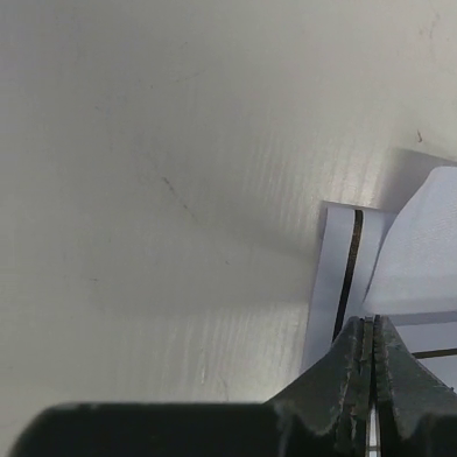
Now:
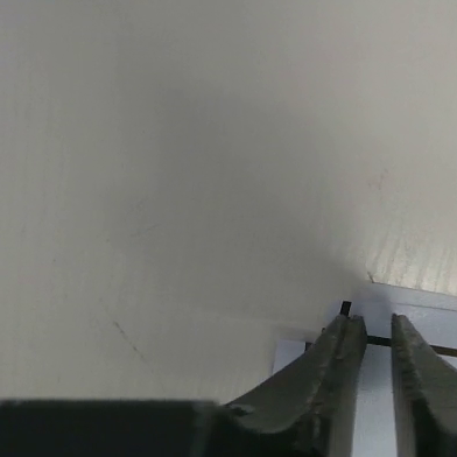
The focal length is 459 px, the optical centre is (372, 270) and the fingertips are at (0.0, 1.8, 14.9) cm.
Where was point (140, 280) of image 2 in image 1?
[189, 134]
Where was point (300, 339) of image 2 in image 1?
[350, 207]
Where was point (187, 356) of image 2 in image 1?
[238, 218]
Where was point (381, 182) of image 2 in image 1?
[433, 29]
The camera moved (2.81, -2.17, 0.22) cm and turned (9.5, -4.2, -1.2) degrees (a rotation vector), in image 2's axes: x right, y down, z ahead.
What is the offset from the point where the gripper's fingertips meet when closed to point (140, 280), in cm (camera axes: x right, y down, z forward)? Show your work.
Same point in image 1: (189, 134)
Lens distortion: small
With the camera's turn undone = (189, 134) rotated by (-9.5, 4.2, 1.2) degrees = (234, 213)
Shift in x = 234 - 140 = 94 px
Pixels from centre = 234 - 372 = -138 px
Depth = (focal length * move right - pixels from centre * move ahead) / shift = (459 * 2.81 - (-138) * 0.22) / 94 = (1289.79 - (-30.36)) / 94 = 1320.15 / 94 = 14.0 cm
Right of the camera = (x - centre x) * depth / focal length = (140 - 372) * 14.0 / 459 = -7.1 cm
Down from the camera = (y - centre y) * depth / focal length = (280 - 270) * 14.0 / 459 = 0.3 cm
From the fingertips = (right, down, depth) - fingertips = (-7.1, 0.3, 14.0) - (0.0, 1.8, 14.9) = (-7.1, -1.5, -0.9) cm
Would closing now pinch that exact spot? no
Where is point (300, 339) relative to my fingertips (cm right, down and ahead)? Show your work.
Same point in image 1: (350, 207)
Lens distortion: small
With the camera's turn undone = (350, 207) rotated by (-9.5, 4.2, 1.2) degrees = (384, 283)
Shift in x = 384 - 300 = 84 px
Pixels from centre = 384 - 372 = 12 px
Depth = (focal length * move right - pixels from centre * move ahead) / shift = (459 * 2.81 - 12 * 0.22) / 84 = (1289.79 - 2.64) / 84 = 1287.15 / 84 = 15.3 cm
Right of the camera = (x - centre x) * depth / focal length = (300 - 372) * 15.3 / 459 = -2.4 cm
Down from the camera = (y - centre y) * depth / focal length = (339 - 270) * 15.3 / 459 = 2.3 cm
From the fingertips = (right, down, depth) - fingertips = (-2.4, 2.3, 15.3) - (0.0, 1.8, 14.9) = (-2.4, 0.5, 0.4) cm
Would closing now pinch that exact spot? maybe
